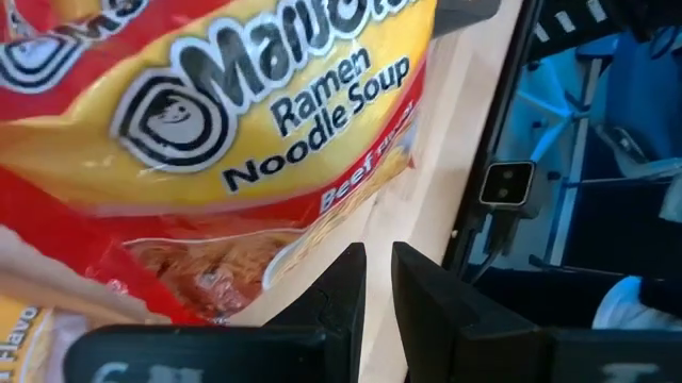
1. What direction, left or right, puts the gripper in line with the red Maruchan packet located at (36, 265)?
left
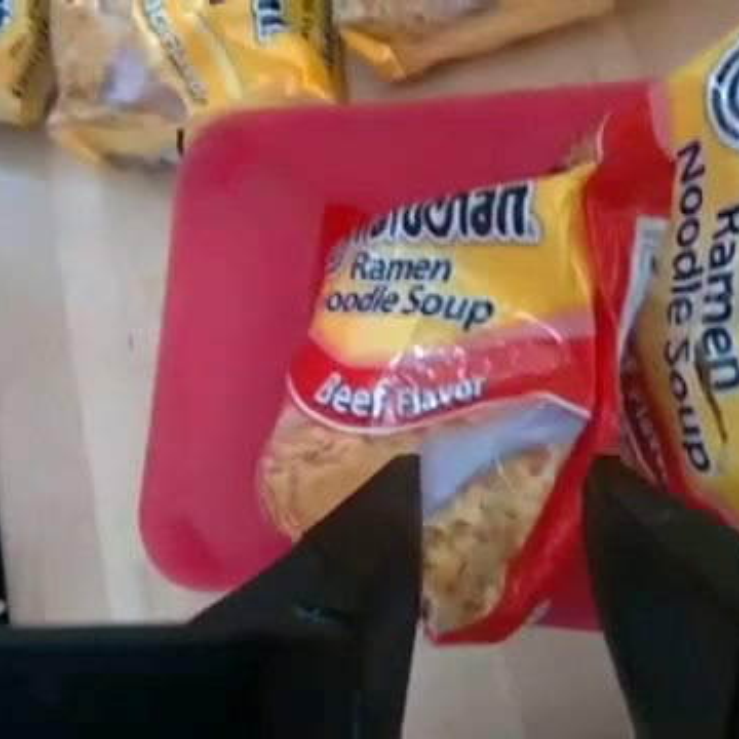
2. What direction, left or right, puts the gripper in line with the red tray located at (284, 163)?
left
